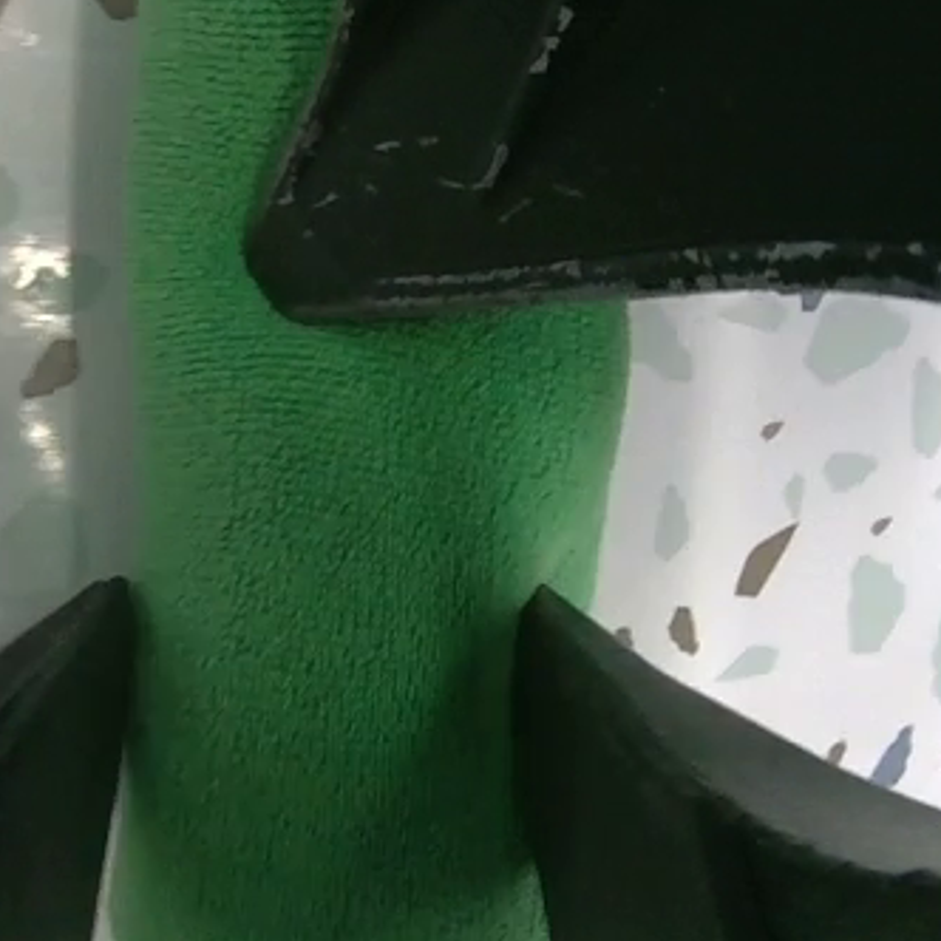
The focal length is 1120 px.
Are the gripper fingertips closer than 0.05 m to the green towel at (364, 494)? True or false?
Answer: True.
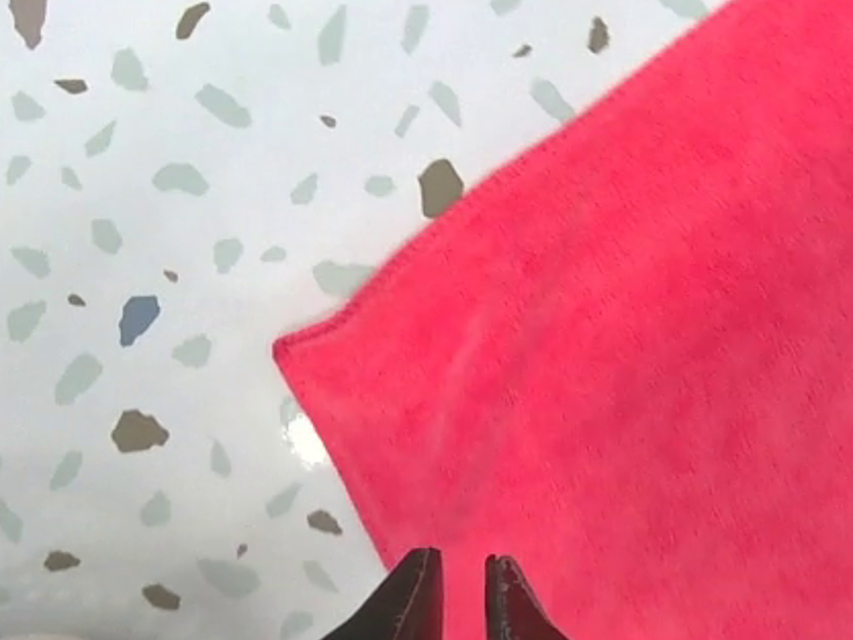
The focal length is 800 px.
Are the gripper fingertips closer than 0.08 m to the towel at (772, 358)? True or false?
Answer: False.
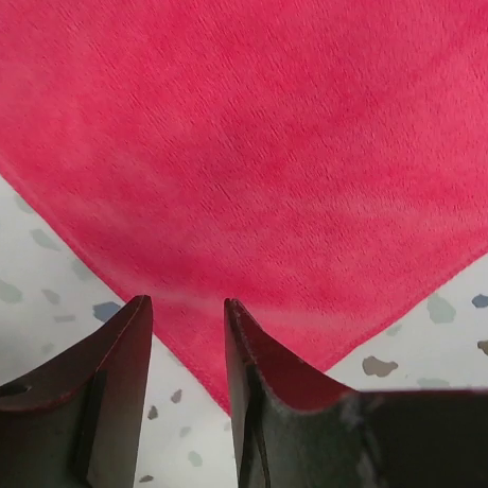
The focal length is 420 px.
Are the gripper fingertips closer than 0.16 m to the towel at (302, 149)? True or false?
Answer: True.
